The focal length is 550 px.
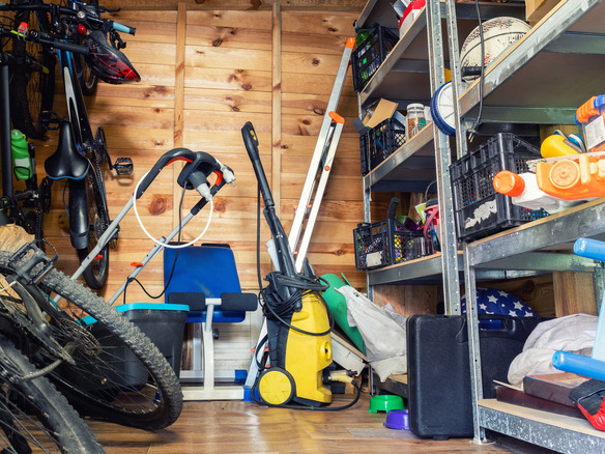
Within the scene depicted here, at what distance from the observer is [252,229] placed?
2.98 meters

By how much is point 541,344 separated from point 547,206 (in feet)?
1.52

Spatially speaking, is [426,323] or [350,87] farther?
[350,87]

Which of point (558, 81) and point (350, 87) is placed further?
point (350, 87)

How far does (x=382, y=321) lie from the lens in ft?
7.49

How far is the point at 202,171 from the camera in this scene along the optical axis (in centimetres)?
204

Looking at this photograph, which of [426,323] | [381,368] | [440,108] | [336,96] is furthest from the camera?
[336,96]

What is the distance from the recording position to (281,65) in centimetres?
317

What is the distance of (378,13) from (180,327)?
188 cm

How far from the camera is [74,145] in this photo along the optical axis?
2.47m

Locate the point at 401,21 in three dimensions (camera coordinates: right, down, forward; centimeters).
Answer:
(43, -90, 244)

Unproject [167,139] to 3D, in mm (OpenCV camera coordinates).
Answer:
(-743, -481, 2980)

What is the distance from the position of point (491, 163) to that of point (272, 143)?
176 centimetres

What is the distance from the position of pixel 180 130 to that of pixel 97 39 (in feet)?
2.47

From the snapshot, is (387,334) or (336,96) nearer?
(387,334)

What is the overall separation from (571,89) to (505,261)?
583mm

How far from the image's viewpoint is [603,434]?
1095 millimetres

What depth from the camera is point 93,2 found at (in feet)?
8.85

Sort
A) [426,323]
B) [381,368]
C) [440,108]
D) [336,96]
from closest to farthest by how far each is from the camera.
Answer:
1. [426,323]
2. [440,108]
3. [381,368]
4. [336,96]

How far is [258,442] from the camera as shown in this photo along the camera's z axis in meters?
1.45

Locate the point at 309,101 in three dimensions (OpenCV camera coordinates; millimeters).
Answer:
(37, -726, 3171)

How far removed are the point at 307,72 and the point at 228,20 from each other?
542 millimetres

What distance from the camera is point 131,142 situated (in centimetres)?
293
